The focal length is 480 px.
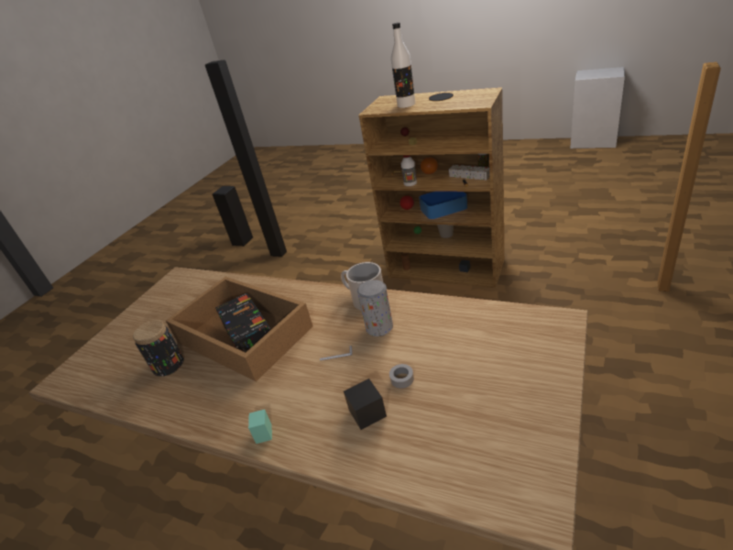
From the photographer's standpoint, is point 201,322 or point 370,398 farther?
point 201,322

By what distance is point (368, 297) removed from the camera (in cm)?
104.1

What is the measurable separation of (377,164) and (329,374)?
131.1 cm

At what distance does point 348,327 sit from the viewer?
1.16 metres

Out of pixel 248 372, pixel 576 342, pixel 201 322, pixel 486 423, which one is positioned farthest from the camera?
pixel 201 322

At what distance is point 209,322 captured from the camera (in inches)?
49.95

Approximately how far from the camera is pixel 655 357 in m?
1.72

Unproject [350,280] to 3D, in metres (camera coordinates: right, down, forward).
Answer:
(-0.039, 0.012, 1.162)

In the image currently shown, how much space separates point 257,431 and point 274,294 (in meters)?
0.38

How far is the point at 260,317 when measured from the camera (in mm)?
1135

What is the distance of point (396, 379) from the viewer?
96.6 cm

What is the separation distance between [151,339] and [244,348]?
20.3 centimetres

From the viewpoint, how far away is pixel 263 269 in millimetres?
2698

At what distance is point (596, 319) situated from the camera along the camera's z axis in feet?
6.30

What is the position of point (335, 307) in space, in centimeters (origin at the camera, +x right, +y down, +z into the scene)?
(-7.9, 8.4, 122.9)

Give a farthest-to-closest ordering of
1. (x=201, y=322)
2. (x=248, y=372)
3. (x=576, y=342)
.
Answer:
(x=201, y=322), (x=248, y=372), (x=576, y=342)

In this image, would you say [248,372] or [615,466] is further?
[615,466]

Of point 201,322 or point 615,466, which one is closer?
point 201,322

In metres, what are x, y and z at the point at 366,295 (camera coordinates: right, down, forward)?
(-0.001, 0.045, 1.044)

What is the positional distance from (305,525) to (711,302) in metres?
1.74

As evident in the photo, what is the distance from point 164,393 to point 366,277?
55.1 cm

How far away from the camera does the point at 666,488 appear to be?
1.34m

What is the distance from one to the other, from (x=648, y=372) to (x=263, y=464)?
141.7 cm
